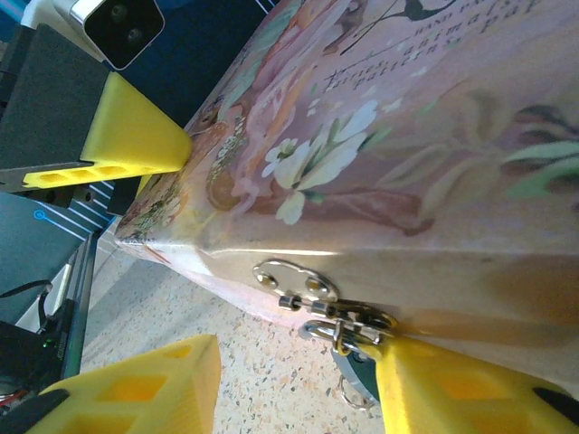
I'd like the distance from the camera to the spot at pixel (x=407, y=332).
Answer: By my estimate, the spot at pixel (x=407, y=332) is 8.0cm from the camera.
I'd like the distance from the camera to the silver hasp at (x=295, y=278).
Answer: By my estimate, the silver hasp at (x=295, y=278) is 7.9cm from the camera.
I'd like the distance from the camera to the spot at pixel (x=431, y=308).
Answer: By my estimate, the spot at pixel (x=431, y=308) is 6.4cm from the camera.
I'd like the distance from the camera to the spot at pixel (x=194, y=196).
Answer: By my estimate, the spot at pixel (x=194, y=196) is 11.6cm from the camera.
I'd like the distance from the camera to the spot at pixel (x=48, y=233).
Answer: By my estimate, the spot at pixel (x=48, y=233) is 62.7cm from the camera.
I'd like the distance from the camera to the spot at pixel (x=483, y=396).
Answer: By my estimate, the spot at pixel (x=483, y=396) is 6.5cm from the camera.
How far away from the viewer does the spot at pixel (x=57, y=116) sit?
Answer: The distance between the lens and the spot at pixel (x=57, y=116) is 12.5cm.
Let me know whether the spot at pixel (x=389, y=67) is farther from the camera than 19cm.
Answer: nope
